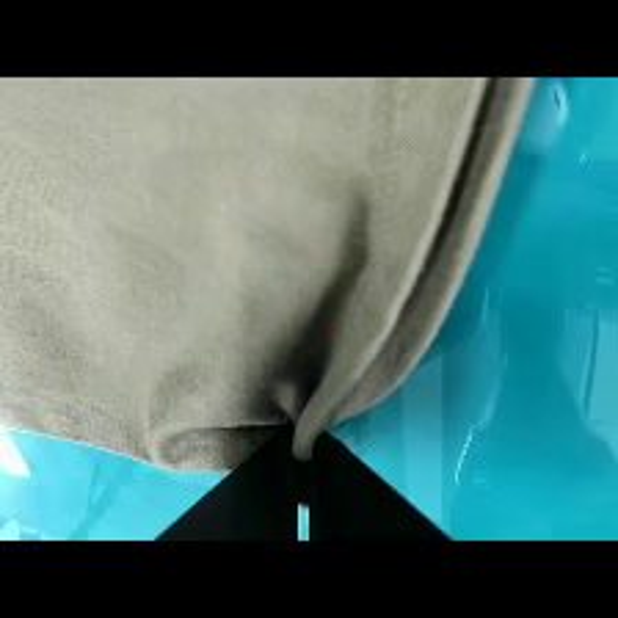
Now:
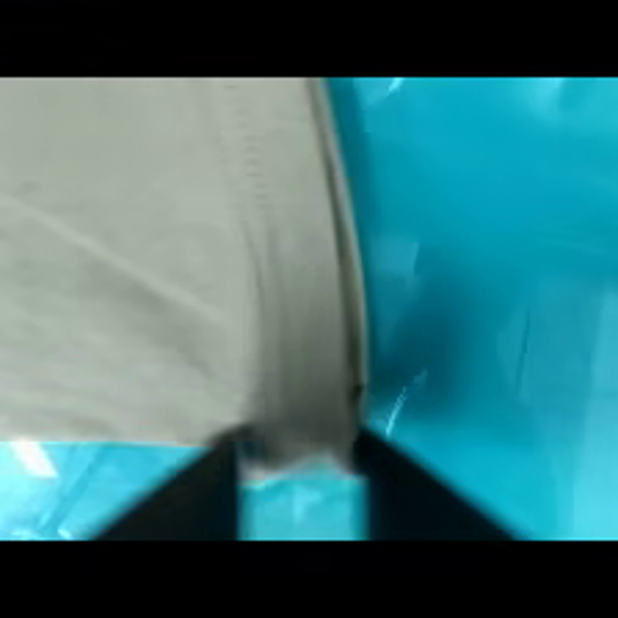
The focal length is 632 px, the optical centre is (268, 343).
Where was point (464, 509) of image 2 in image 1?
on the gripper
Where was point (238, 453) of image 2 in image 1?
on the gripper
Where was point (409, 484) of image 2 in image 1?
on the gripper
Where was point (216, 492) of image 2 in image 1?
on the gripper
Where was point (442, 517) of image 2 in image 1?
on the gripper
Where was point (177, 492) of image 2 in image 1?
on the gripper
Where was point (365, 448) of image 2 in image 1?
on the gripper
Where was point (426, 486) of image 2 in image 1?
on the gripper
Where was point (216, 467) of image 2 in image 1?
on the gripper
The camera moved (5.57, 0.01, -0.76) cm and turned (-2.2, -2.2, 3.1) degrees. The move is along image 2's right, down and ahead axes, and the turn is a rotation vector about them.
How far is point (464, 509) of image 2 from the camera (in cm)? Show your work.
Same point in image 1: it moves with the camera, so can't triangulate
Depth ≈ 11.4 cm
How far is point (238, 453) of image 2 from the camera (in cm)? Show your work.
Same point in image 1: it moves with the camera, so can't triangulate
Depth ≈ 14.6 cm
